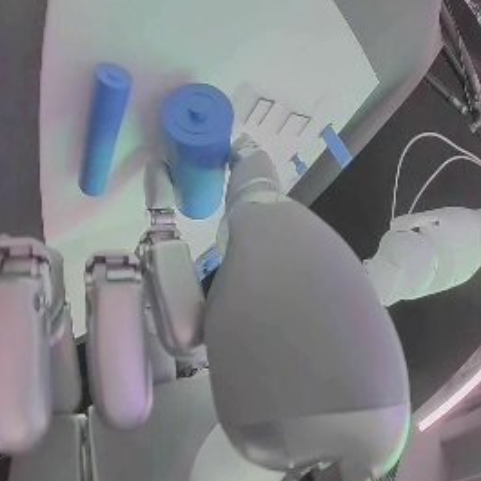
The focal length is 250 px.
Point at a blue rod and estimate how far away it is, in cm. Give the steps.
Pixel: (106, 126)
Opposite edges: (90, 195), (116, 66)
Span in the image = √((116 - 90)² + (195 - 66)²) = 132 px
Physical span ≈ 4.8 cm
Depth = focal length · physical span / span in the image = 250 · 4.8 / 132 = 9.1 cm
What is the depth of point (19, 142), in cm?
8.0
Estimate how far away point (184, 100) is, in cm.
10.3
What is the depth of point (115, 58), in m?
0.08
